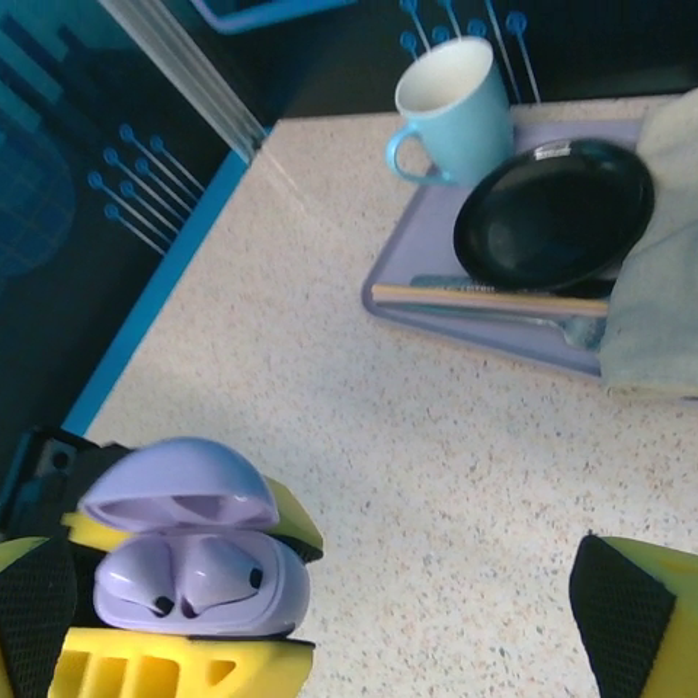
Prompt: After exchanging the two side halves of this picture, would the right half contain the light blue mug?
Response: no

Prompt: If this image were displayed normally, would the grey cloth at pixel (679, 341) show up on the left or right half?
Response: right

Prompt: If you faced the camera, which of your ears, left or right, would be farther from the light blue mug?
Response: right

